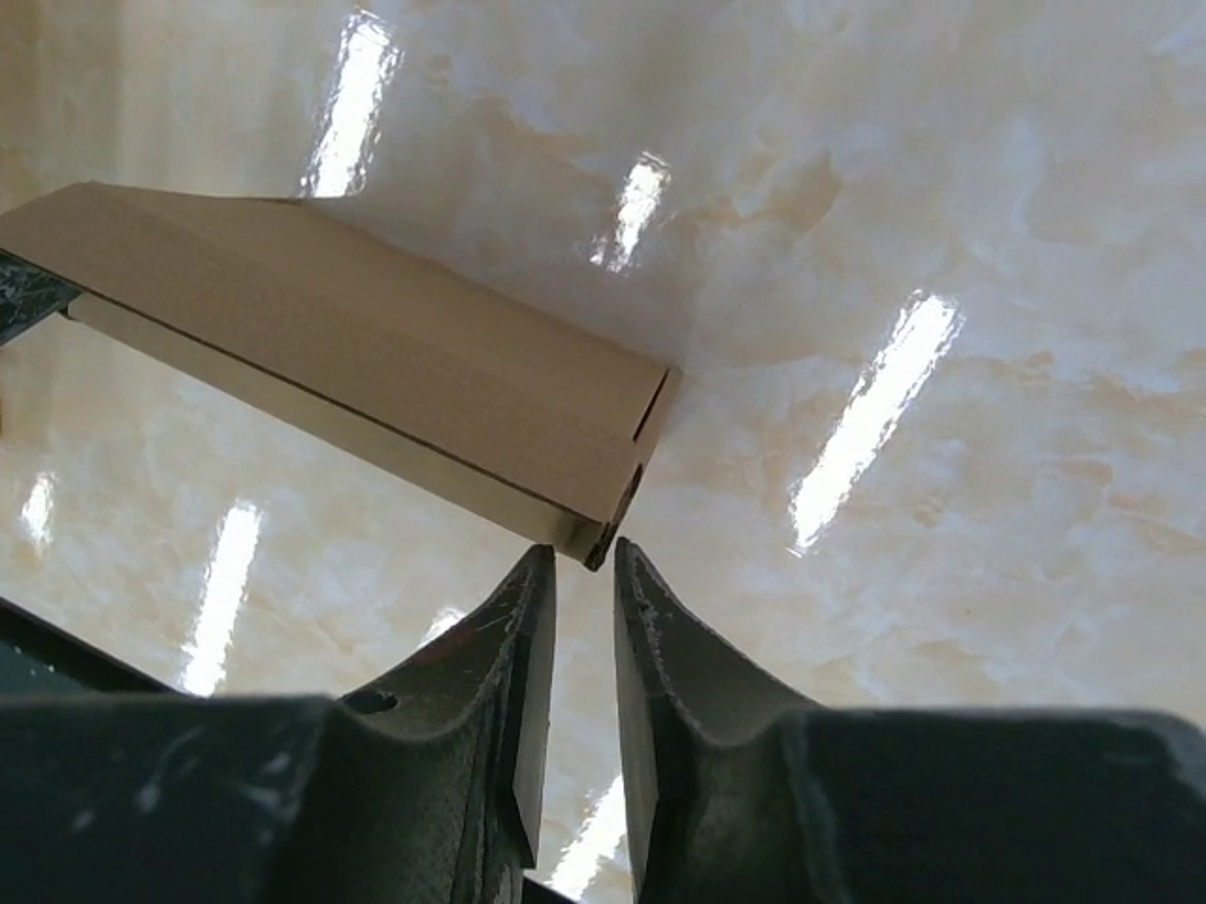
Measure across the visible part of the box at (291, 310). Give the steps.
Physical size ≈ 12.8 cm
Edges: (45, 196), (642, 473)
Apparent size = sqrt((642 - 45)^2 + (473 - 196)^2) = 658 px
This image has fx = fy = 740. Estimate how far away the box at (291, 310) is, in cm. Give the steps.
Depth = focal length * physical size / apparent size = 740 * 12.8 / 658 = 14.4 cm
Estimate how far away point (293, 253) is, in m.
0.177
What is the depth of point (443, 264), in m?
0.223
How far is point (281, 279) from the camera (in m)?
0.142
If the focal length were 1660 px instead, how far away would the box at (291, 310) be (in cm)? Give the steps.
Depth = focal length * physical size / apparent size = 1660 * 12.8 / 658 = 32.3 cm
